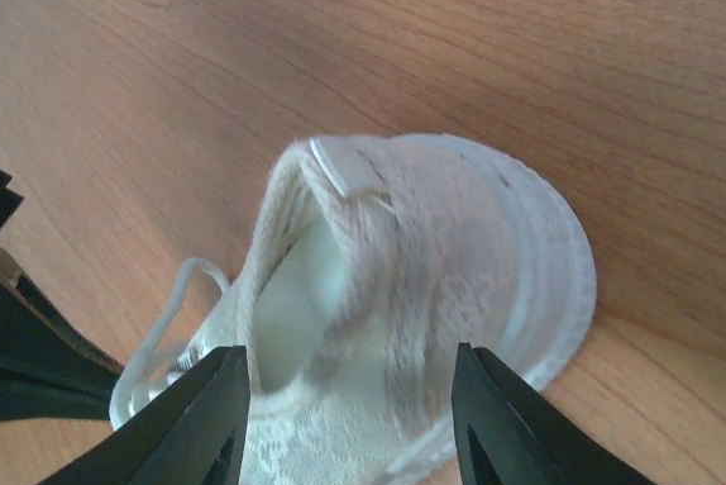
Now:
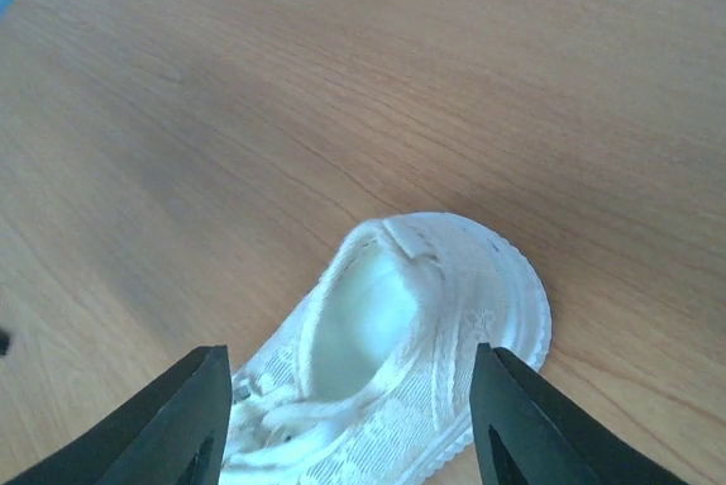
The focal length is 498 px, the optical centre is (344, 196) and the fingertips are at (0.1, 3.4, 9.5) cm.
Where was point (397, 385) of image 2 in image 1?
[335, 380]
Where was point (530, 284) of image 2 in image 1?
[560, 232]
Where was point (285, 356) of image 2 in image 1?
[224, 330]
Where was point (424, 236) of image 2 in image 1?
[375, 164]
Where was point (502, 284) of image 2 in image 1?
[510, 235]
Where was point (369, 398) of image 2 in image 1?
[299, 395]
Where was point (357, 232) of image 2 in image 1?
[284, 160]
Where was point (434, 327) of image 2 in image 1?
[386, 300]
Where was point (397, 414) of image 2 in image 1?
[342, 418]
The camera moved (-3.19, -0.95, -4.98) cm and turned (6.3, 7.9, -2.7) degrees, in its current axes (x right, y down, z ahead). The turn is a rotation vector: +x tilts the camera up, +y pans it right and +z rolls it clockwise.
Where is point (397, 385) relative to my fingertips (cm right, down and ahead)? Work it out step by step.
Same point in image 1: (335, 380)
Lens distortion: small
Corrected for the turn = (335, 380) rotated by (-6.3, -7.9, 2.7) degrees = (253, 446)
Shift in x = 253 - 397 = -144 px
Pixels from centre = 253 - 344 = -91 px
Depth = (focal length * move right - pixels from centre * move ahead) / shift = (498 * (-3.19) - (-91) * (-4.98)) / (-144) = (-1588.62 - 453.18) / (-144) = -2041.8 / (-144) = 14.2 cm
Right of the camera = (x - centre x) * depth / focal length = (397 - 344) * 14.2 / 498 = 1.5 cm
Down from the camera = (y - centre y) * depth / focal length = (385 - 196) * 14.2 / 498 = 5.4 cm
From the fingertips = (right, down, depth) - fingertips = (1.5, 5.4, 14.2) - (0.1, 3.4, 9.5) = (1.4, 2.0, 4.7) cm
Between the fingers? no
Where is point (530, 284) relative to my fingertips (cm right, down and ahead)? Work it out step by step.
Same point in image 1: (560, 232)
Lens distortion: small
Corrected for the turn = (560, 232) rotated by (-6.3, -7.9, 2.7) degrees = (482, 293)
Shift in x = 482 - 530 = -48 px
Pixels from centre = 482 - 344 = 138 px
Depth = (focal length * move right - pixels from centre * move ahead) / shift = (498 * (-3.19) - 138 * (-4.98)) / (-48) = (-1588.62 - (-687.24)) / (-48) = -901.38 / (-48) = 18.8 cm
Right of the camera = (x - centre x) * depth / focal length = (530 - 344) * 18.8 / 498 = 7.0 cm
Down from the camera = (y - centre y) * depth / focal length = (284 - 196) * 18.8 / 498 = 3.3 cm
From the fingertips = (right, down, depth) - fingertips = (7.0, 3.3, 18.8) - (0.1, 3.4, 9.5) = (6.9, -0.1, 9.3) cm
Between the fingers? no
